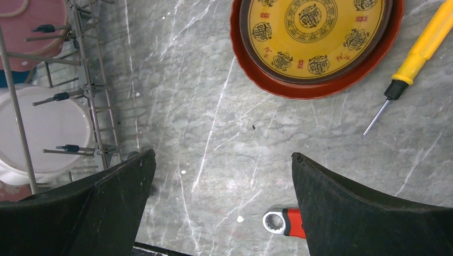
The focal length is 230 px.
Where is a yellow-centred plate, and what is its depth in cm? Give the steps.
Pixel: (310, 38)
Edges: (243, 42), (377, 42)
Size in pixels = 377 − 243 = 134 px
Actual size ≈ 13.9 cm
Depth = focal length × actual size / size in pixels = 230 × 13.9 / 134 = 23.9 cm
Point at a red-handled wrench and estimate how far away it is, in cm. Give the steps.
Pixel: (291, 229)
Edges: (284, 208), (284, 234)
Size in pixels = 234 − 208 = 26 px
Actual size ≈ 3.3 cm
Depth = focal length × actual size / size in pixels = 230 × 3.3 / 26 = 29.2 cm
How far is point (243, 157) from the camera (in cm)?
30.8
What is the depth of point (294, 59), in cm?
26.4
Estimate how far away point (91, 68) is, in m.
0.40
